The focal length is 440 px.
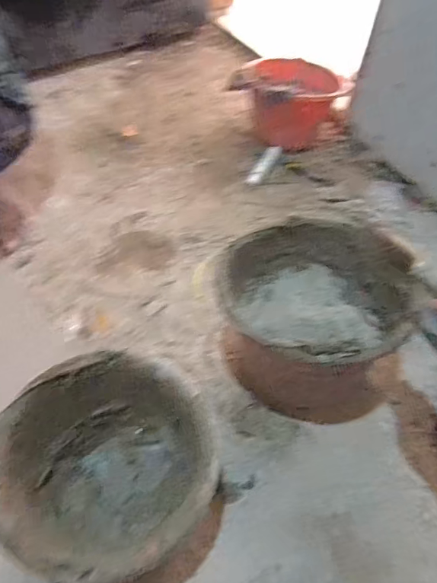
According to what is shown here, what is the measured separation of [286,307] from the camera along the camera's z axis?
69.4cm

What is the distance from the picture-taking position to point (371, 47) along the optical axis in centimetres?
102.8

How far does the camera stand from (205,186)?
1057 millimetres

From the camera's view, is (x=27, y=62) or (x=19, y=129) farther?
(x=27, y=62)

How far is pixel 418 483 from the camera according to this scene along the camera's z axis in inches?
26.39

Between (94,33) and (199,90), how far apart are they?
384mm

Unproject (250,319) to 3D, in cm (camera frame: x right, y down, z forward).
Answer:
(5.0, 4.3, 68.4)

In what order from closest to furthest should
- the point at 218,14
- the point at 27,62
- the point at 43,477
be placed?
the point at 43,477, the point at 27,62, the point at 218,14

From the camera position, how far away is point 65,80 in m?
1.319

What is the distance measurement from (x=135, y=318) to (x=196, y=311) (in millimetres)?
110

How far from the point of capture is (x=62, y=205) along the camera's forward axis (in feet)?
3.206

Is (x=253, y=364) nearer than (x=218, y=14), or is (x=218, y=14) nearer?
(x=253, y=364)

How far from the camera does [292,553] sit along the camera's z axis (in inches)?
23.57

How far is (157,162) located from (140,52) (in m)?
0.575

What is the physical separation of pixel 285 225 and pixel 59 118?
0.807 m

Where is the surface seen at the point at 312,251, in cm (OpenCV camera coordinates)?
(16.1, -6.9, 75.9)

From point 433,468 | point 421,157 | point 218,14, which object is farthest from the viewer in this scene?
point 218,14

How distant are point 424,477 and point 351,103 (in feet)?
2.860

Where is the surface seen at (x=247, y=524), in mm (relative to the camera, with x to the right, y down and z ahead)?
(39, 319, 607)

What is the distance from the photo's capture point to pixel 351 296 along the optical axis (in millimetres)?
728

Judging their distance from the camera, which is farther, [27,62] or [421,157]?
[27,62]

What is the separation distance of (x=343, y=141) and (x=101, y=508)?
98.8 cm

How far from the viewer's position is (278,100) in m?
1.141
